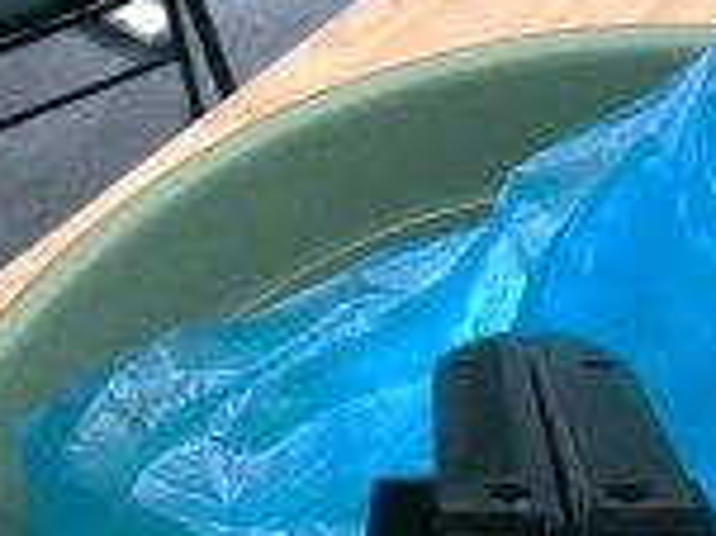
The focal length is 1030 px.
[request] Less than 10 centimeters between the lens and the pot seen at <135, 296>?
1. Yes
2. No
[reply] 2. No
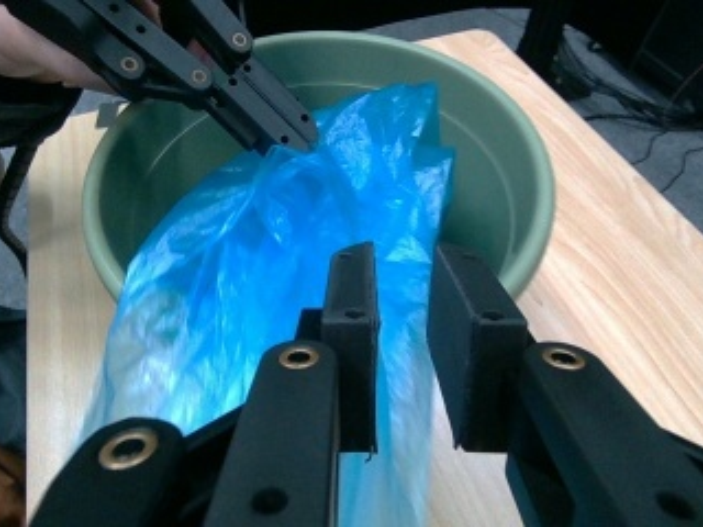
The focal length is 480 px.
[request] Less than 50 centimeters between the lens and point <616, 299>?
1. No
2. Yes
[reply] 2. Yes
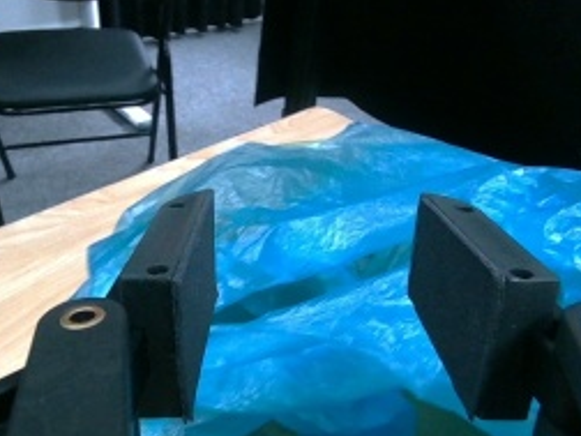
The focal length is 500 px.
[request] Less than 200 centimeters between the lens and point <529, 26>?
1. No
2. Yes
[reply] 2. Yes
